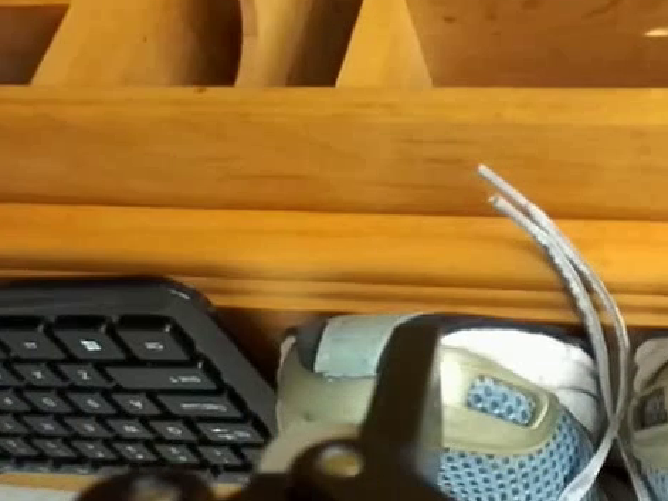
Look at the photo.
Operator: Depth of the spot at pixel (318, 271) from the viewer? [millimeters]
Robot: Its depth is about 343 millimeters.
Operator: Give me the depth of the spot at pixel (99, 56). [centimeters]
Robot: Looks like 51.2 centimeters.
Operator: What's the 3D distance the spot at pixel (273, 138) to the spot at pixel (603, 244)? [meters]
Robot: Approximately 0.118 meters.
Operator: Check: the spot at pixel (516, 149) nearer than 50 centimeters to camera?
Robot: yes
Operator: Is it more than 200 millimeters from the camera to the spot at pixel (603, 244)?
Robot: yes
